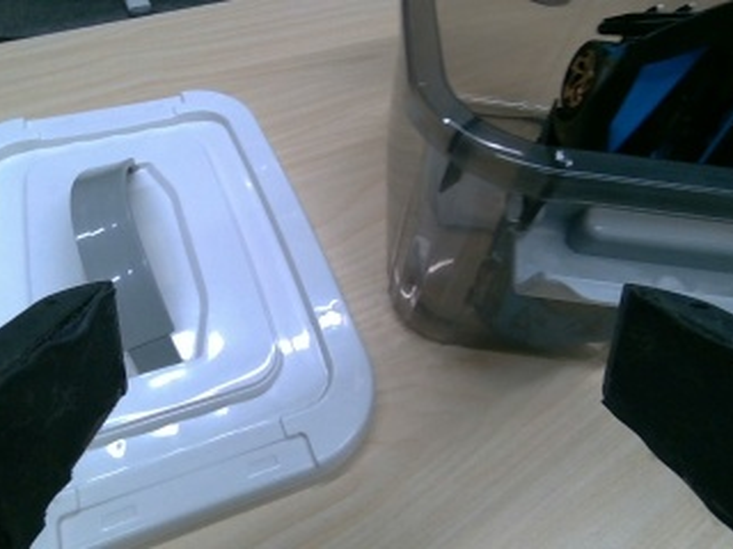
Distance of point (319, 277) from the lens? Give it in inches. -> 9.5
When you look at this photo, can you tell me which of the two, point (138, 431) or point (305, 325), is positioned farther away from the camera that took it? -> point (305, 325)
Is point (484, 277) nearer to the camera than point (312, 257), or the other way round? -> point (484, 277)
